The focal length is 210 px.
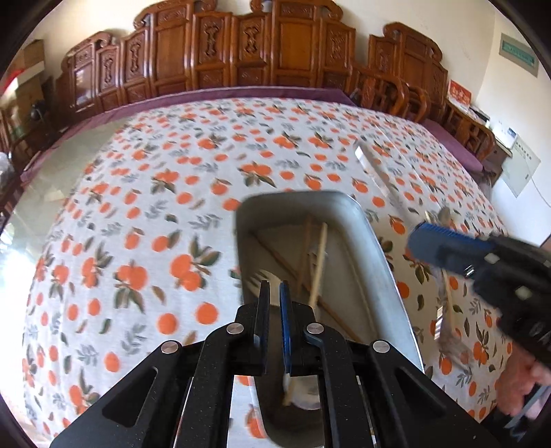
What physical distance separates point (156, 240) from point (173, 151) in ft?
0.642

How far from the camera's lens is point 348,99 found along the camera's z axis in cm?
89.1

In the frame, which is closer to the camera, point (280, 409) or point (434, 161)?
point (280, 409)

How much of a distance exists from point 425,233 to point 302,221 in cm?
15.1

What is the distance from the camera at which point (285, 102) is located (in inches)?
19.64

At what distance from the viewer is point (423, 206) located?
0.290 m

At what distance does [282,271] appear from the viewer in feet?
0.682

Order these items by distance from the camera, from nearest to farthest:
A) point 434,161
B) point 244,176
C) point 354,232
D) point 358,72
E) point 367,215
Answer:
point 354,232
point 367,215
point 244,176
point 434,161
point 358,72

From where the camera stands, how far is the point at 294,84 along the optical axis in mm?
971

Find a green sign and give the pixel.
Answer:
(518, 53)

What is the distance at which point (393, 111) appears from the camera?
63.4 centimetres

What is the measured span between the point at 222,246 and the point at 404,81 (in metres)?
0.874

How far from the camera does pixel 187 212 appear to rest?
0.247m

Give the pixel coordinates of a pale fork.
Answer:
[258, 277]

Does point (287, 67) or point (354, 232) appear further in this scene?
point (287, 67)

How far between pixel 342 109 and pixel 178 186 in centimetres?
50.4

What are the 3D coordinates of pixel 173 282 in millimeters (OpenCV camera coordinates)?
(-103, 48, 193)

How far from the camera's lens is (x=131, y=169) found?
0.980 ft

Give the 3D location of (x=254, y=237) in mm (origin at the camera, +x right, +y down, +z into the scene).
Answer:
(-23, 4, 228)
